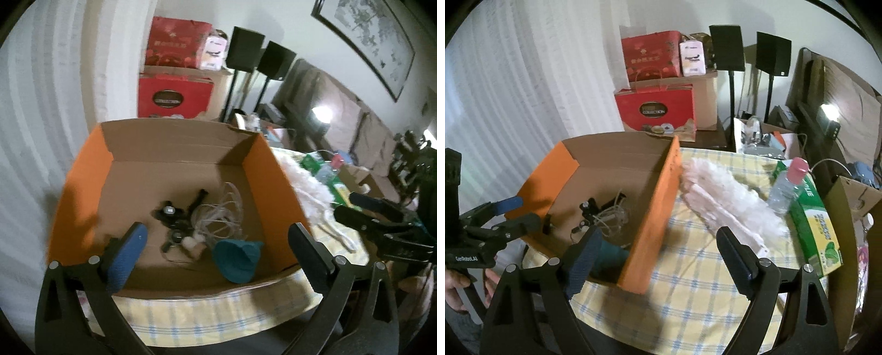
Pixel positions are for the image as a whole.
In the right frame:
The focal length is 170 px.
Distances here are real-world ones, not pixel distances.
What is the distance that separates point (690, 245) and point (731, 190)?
0.339 ft

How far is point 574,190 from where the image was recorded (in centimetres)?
36.4

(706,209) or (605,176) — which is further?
(605,176)

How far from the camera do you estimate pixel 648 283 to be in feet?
0.675

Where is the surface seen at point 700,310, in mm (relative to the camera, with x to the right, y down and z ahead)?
(56, 172, 170)

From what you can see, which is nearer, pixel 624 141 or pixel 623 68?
pixel 624 141

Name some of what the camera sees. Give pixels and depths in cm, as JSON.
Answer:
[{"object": "bench", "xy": [690, 295], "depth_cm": 18.9}, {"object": "white duster", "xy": [721, 197], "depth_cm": 22.9}, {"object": "cardboard box", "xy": [653, 226], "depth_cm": 19.5}]

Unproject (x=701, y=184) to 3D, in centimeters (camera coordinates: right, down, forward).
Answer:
(6.7, 0.4, 26.1)

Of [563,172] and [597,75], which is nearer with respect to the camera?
[563,172]

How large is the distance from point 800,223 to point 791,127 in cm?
72.1

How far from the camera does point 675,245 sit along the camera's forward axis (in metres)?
0.246

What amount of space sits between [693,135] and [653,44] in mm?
423

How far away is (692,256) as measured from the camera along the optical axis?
0.748 feet

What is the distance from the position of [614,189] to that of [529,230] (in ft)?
0.753

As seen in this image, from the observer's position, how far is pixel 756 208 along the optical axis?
198 millimetres

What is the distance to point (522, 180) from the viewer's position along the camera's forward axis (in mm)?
406

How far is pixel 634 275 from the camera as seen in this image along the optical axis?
0.512ft

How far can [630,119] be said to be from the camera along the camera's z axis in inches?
27.18
